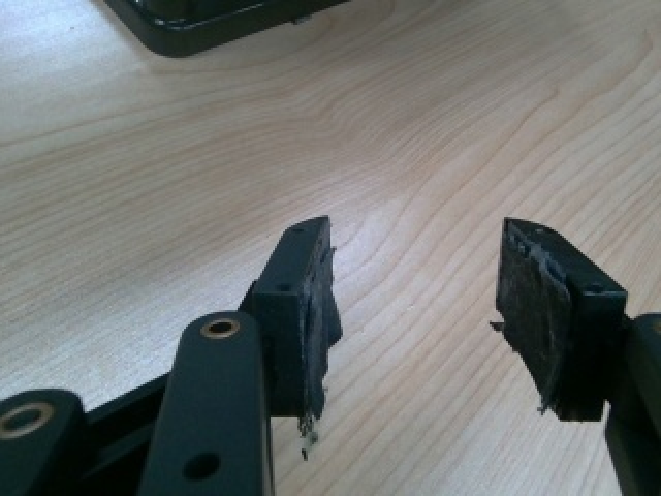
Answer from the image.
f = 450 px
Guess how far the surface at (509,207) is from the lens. 19.1 cm
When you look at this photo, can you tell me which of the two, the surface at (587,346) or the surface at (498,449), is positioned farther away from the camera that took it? the surface at (498,449)
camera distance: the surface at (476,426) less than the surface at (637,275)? yes
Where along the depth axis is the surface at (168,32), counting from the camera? 17.3 cm
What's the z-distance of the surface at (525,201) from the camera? 19.5 cm
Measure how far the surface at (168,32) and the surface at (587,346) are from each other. 17.5 cm
